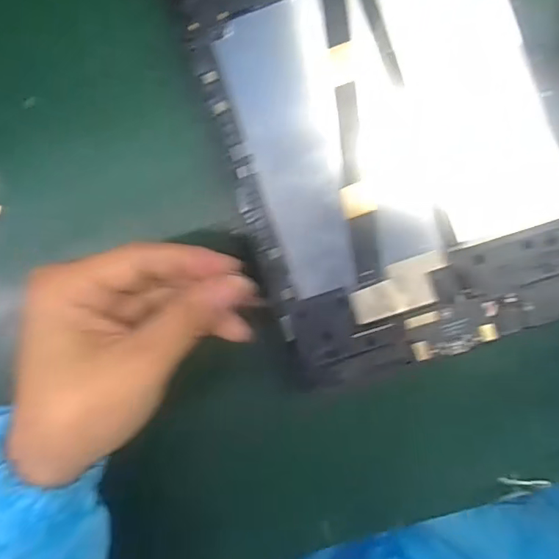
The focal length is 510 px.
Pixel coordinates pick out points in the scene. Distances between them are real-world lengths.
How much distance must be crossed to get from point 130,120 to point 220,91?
2.27 inches

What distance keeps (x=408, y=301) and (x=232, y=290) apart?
8.3cm

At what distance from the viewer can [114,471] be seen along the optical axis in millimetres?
325

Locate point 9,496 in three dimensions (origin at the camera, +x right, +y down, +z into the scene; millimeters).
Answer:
(-104, 83, 208)

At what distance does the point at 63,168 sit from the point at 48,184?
13 millimetres

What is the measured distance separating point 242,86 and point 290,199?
0.058 m

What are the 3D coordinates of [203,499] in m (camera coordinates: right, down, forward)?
(-0.047, 0.134, 0.332)

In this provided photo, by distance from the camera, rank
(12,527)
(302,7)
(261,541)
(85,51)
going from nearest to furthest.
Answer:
(12,527) < (302,7) < (85,51) < (261,541)

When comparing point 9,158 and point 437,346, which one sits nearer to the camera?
point 437,346

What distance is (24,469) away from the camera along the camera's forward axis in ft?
0.691

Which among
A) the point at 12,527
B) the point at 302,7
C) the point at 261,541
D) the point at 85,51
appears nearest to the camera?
the point at 12,527

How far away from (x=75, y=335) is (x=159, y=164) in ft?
0.329

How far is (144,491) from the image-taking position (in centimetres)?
32.8

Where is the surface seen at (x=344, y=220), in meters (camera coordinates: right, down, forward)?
(0.031, -0.029, 0.242)

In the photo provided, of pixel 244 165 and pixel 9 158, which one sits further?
pixel 9 158

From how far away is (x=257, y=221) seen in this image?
0.247m

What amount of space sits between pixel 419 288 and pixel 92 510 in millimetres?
179

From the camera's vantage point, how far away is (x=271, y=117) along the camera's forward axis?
23.6 cm

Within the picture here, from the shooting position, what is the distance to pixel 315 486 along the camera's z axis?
33.1cm

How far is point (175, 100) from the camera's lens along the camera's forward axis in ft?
0.831

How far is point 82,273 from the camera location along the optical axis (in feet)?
0.682

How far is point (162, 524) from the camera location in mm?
327

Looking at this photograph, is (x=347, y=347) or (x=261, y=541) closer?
(x=347, y=347)
